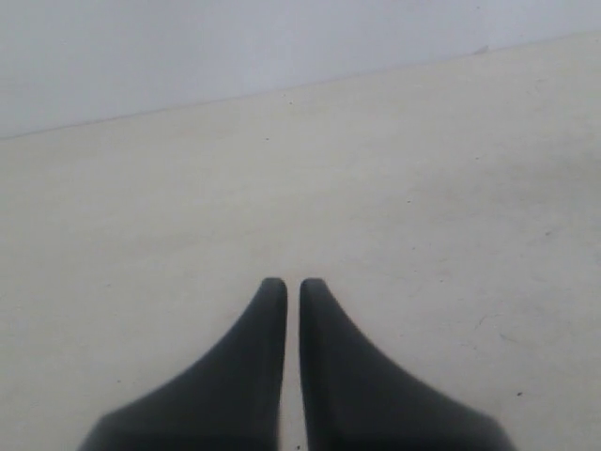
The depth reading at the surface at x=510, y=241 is 36.3 centimeters.
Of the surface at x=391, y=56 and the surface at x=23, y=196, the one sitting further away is the surface at x=391, y=56.
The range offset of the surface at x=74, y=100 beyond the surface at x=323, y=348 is 56.0 centimeters.
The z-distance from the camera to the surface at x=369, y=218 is 41.0 centimeters.
